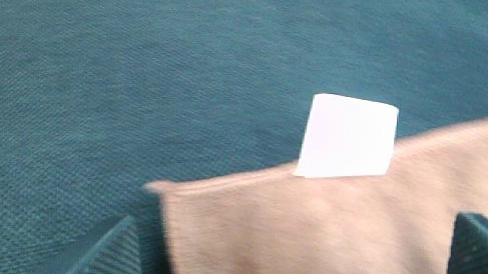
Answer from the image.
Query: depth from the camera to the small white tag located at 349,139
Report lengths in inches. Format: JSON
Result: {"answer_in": 8.4}
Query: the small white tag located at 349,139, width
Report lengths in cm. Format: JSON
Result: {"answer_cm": 3.9}
